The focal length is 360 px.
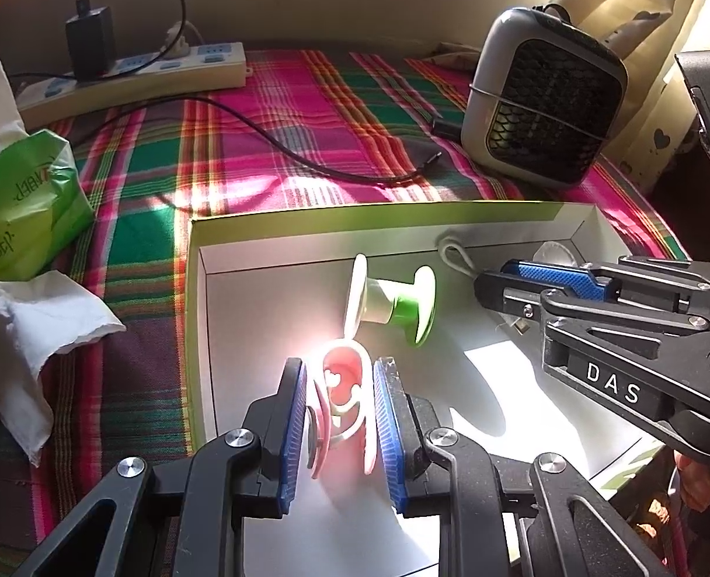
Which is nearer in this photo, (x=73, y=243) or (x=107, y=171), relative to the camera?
(x=73, y=243)

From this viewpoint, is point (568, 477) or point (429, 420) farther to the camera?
point (429, 420)

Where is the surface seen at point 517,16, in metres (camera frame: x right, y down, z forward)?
(0.110, -0.176, 0.167)

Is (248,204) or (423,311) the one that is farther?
(248,204)

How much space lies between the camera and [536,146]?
225 mm

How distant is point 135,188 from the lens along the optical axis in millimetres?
183

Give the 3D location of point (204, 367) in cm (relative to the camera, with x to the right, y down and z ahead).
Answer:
(-5.4, 2.9, 12.0)

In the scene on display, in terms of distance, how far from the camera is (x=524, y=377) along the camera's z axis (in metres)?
0.155

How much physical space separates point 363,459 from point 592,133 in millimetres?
264

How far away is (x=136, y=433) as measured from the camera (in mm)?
111

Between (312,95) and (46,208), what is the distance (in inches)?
9.56

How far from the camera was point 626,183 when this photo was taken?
13.36 inches

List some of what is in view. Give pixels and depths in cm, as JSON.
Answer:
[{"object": "pink clip", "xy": [344, 388], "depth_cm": 12.4}, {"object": "pink-and-green plaid cloth", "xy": [245, 153], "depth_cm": 21.6}]

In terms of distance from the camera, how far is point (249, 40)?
1.250ft

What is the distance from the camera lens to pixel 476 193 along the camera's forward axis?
232mm

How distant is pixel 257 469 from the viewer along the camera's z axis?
2.81 inches

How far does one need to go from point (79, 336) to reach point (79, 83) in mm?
285
